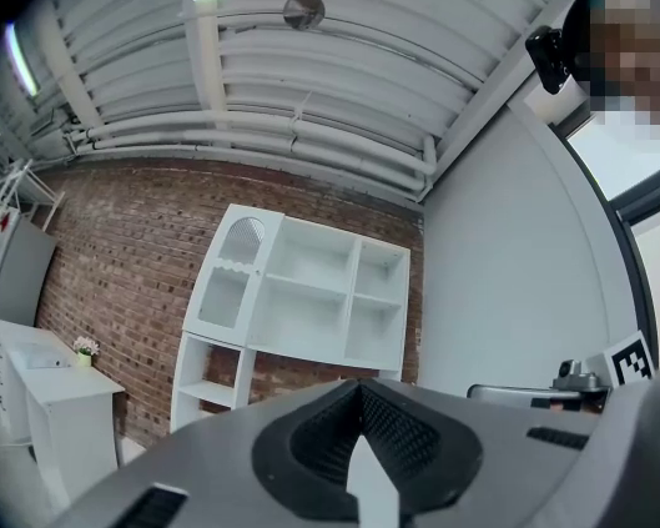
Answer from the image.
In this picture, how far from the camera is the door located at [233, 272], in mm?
Looks like 806 millimeters.

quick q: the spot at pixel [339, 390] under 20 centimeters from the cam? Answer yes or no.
yes

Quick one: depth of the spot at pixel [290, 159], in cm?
Its depth is about 132.6 centimeters.

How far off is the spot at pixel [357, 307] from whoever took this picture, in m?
Roughly 1.039 meters from the viewpoint.

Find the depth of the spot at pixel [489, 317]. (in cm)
I'd estimate 68.5 centimeters.

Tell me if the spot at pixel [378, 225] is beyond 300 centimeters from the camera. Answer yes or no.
no

